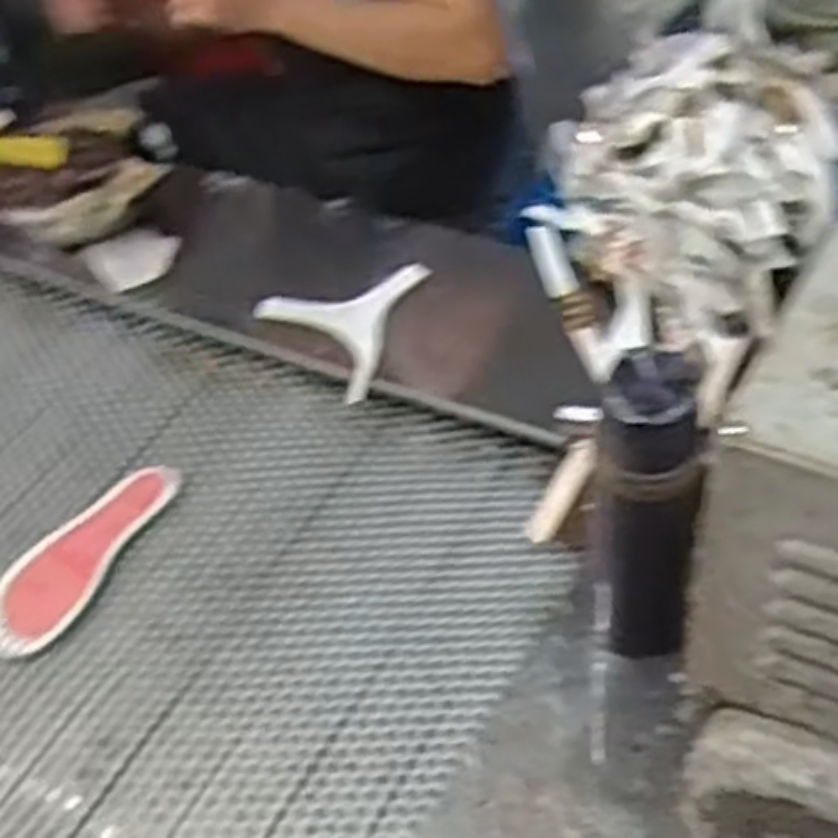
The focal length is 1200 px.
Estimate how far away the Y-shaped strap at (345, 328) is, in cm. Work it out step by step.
Opposite edges: (253, 316), (430, 270)
True size ≈ 18.3 cm
Apparent size = √((430 - 253)² + (316 - 270)²) = 183 px
Depth = focal length · true size / apparent size = 1200 · 18.3 / 183 = 120.0 cm
